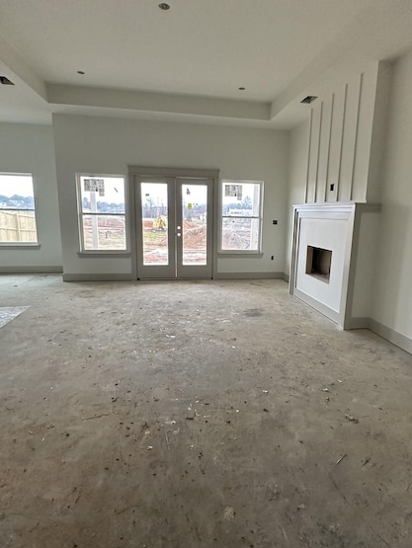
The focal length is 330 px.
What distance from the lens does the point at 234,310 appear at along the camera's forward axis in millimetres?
4796

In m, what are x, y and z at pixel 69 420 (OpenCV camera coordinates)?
(-0.92, 1.01, 2.35)

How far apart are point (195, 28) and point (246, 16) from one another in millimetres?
613

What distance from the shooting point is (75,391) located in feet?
8.90

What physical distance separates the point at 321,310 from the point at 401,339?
129 centimetres

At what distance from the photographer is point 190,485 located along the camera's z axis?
175 centimetres

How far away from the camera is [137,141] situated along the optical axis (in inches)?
253

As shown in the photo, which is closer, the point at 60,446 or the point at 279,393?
the point at 60,446

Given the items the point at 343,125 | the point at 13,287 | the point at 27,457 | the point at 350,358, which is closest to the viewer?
the point at 27,457

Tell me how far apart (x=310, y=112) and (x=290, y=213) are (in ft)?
6.47

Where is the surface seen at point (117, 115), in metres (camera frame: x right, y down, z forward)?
(-1.56, -2.86, 6.17)

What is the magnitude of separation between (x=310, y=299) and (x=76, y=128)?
16.9 ft

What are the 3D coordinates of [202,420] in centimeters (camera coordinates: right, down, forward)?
(-2, 102, 230)

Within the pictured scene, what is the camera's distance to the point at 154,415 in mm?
2376

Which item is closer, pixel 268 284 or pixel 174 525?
pixel 174 525

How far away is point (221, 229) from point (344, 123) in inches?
125

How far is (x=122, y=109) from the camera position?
582 centimetres

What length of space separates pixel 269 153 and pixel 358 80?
277 centimetres

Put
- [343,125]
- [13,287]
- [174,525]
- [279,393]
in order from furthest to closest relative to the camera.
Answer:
[13,287] → [343,125] → [279,393] → [174,525]

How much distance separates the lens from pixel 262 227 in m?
6.97

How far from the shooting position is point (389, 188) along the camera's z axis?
12.2 ft

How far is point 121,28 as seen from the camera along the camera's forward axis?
3.82 metres

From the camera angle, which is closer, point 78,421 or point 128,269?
point 78,421
